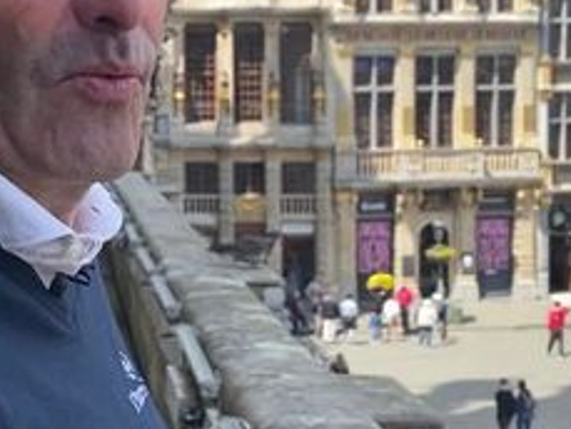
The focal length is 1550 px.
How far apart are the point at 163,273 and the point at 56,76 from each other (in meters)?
5.85

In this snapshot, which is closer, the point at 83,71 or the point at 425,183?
the point at 83,71

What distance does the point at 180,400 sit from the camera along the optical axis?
484cm

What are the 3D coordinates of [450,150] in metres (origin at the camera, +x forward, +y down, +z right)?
(38.64, -1.59, 4.08)

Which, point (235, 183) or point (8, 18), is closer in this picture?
point (8, 18)

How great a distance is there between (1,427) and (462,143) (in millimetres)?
37825

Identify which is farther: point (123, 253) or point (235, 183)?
point (235, 183)

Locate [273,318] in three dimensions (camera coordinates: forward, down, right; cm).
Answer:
(593, 39, -5)

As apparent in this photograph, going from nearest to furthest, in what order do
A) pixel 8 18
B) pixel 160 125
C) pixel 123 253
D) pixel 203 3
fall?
pixel 8 18 → pixel 123 253 → pixel 160 125 → pixel 203 3

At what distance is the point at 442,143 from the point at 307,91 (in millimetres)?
3672

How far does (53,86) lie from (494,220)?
38.1 metres

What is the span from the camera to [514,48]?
3887 centimetres

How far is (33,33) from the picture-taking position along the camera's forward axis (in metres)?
1.57

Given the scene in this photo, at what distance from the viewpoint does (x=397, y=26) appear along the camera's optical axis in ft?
125

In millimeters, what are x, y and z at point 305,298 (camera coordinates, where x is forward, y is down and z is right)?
(32924, 1756, 414)

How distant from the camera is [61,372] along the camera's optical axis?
1571mm

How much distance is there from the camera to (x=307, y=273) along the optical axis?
38.8m

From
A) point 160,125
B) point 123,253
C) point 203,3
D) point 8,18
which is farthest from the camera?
point 203,3

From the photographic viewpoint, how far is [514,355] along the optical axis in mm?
31486

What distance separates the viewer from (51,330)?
63.2 inches

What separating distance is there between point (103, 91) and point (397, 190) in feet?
121

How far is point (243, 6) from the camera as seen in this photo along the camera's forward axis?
37431mm

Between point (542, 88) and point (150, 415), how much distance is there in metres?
37.8
